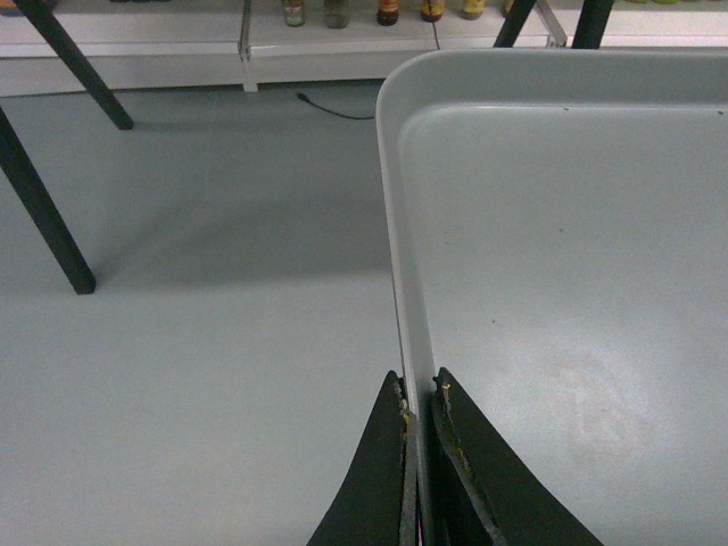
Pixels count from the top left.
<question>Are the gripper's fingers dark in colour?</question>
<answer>Yes, the gripper's fingers are dark.</answer>
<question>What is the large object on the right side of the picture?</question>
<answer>It is a pale grey tray with a raised rim and rounded corners.</answer>
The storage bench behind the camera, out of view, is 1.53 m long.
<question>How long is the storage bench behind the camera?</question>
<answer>1.53 m</answer>
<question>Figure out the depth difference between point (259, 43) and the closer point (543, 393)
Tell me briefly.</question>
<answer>Something like 47 inches.</answer>
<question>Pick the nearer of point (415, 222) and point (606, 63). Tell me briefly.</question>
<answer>It looks like point (415, 222) is nearer.</answer>
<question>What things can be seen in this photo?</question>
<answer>There is a pale grey tray held by dark gripper fingers, some black legs, a grey floor, a dark cable, and a white shelf with small bottles or jars on it.</answer>
